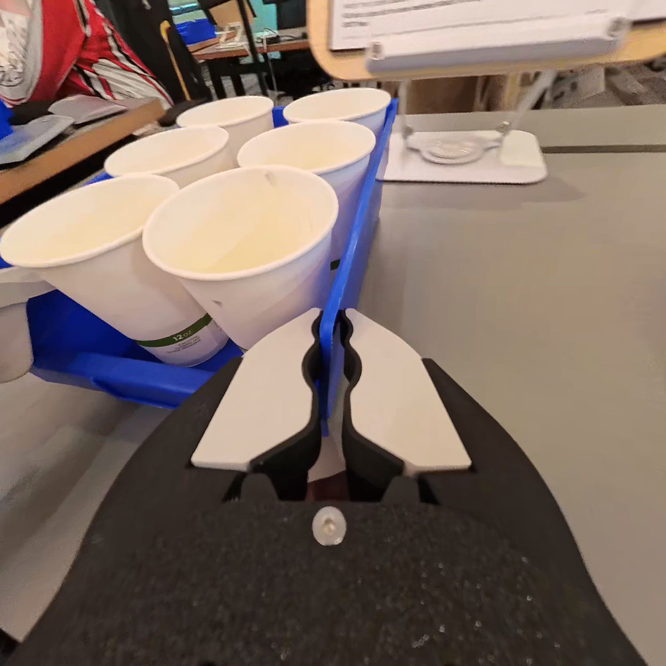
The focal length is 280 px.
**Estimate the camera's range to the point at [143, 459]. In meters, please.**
0.064 m.

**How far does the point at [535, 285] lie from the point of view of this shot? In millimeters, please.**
240 mm.

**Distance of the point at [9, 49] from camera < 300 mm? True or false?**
False.

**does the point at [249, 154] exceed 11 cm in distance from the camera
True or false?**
True.

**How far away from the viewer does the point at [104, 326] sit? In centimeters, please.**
22.0 cm.

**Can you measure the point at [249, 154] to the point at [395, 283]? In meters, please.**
0.155 m.

